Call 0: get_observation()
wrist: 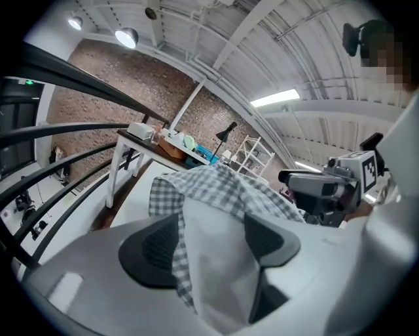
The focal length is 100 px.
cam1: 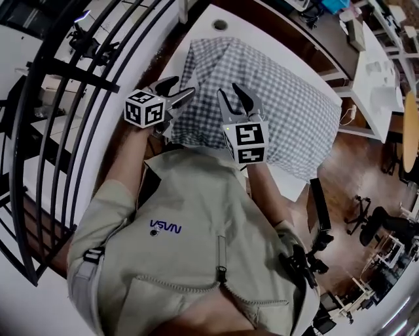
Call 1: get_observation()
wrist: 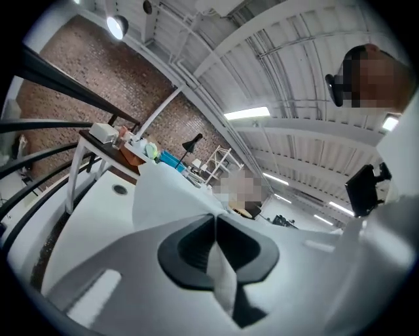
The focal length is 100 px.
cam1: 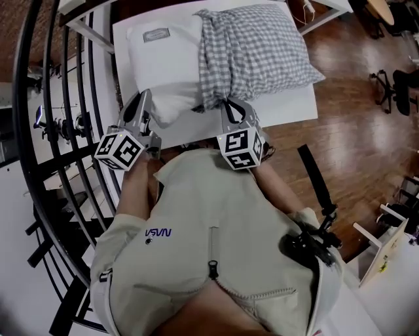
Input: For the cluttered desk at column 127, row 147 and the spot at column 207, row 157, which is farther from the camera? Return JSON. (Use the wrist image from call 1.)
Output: {"value": "spot at column 207, row 157"}
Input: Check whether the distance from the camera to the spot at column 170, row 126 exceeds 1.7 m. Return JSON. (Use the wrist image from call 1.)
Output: {"value": true}
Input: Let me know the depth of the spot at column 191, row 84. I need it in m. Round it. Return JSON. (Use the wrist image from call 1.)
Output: {"value_m": 2.1}
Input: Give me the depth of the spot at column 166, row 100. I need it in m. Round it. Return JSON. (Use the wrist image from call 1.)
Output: {"value_m": 2.2}
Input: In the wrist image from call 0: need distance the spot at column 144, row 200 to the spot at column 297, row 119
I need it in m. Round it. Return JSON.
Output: {"value_m": 3.5}
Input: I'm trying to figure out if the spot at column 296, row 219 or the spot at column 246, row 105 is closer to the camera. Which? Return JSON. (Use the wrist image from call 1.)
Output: {"value": "spot at column 246, row 105"}
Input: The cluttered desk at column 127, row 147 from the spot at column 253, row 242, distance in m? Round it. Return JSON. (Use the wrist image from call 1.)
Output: {"value_m": 0.7}
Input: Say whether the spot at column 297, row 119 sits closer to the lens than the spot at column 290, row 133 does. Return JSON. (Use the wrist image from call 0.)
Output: {"value": true}
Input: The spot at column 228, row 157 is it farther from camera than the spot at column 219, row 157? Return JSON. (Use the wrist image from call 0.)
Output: {"value": false}
